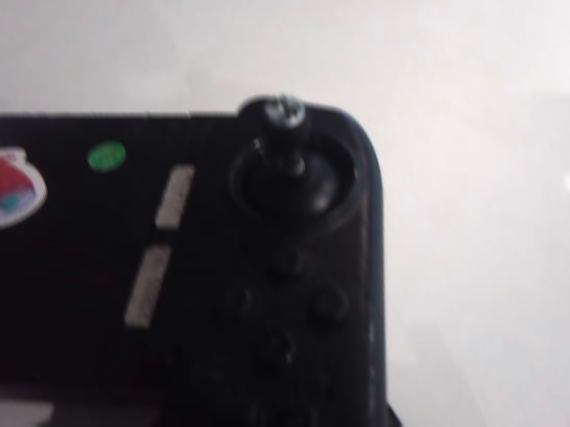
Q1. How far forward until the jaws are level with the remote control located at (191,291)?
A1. 12 mm.

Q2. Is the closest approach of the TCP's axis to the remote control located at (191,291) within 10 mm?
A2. No.

